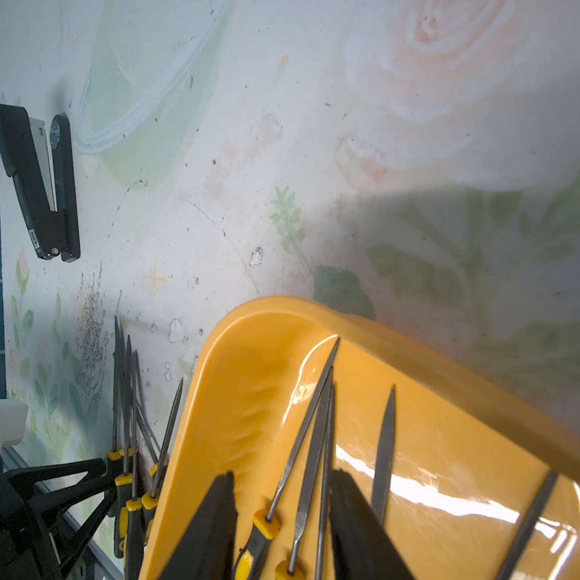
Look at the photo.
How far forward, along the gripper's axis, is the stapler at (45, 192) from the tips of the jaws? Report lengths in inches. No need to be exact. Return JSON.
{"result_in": 11}

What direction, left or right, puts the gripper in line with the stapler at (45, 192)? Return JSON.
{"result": "left"}

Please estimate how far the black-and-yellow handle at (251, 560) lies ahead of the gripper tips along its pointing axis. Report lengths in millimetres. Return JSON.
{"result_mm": 47}

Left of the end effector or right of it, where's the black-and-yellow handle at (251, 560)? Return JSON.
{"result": "left"}

